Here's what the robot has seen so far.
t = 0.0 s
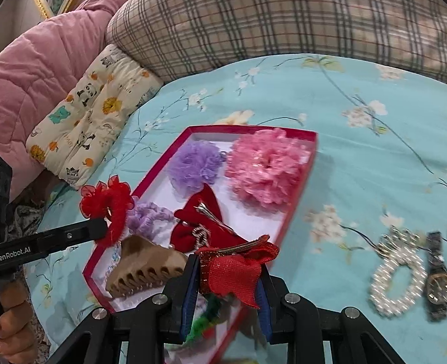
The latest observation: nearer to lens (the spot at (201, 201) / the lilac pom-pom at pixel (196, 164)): the spot at (201, 201)
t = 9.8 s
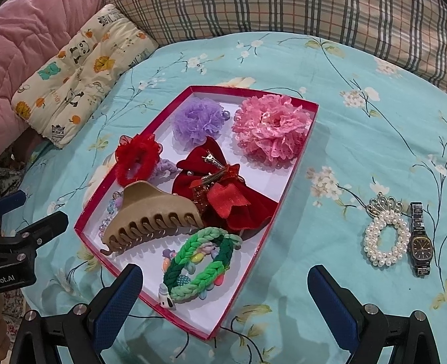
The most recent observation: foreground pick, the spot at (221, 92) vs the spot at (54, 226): the spot at (54, 226)
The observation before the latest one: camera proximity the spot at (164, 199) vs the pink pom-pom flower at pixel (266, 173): the pink pom-pom flower at pixel (266, 173)
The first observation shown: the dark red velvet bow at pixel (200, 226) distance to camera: 0.201 m
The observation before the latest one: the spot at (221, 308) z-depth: 0.153 m
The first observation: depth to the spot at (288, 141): 0.208 m
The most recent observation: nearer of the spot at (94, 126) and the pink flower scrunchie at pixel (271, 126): the pink flower scrunchie at pixel (271, 126)
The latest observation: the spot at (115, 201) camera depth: 0.229 m
